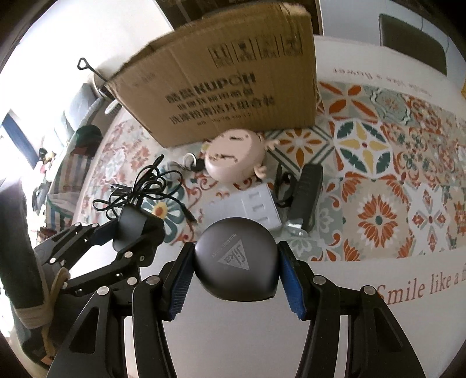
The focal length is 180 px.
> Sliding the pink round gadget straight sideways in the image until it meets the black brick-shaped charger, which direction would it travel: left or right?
Right
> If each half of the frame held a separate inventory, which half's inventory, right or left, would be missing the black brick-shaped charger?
Left
